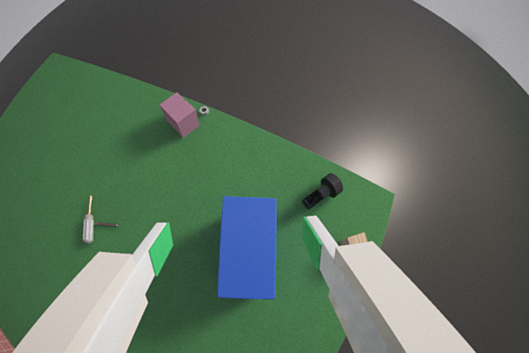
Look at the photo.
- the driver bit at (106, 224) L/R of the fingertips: Left
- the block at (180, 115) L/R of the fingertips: Left
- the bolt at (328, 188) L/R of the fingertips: Right
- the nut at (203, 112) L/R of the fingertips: Left
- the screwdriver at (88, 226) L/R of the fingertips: Left
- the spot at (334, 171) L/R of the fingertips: Right
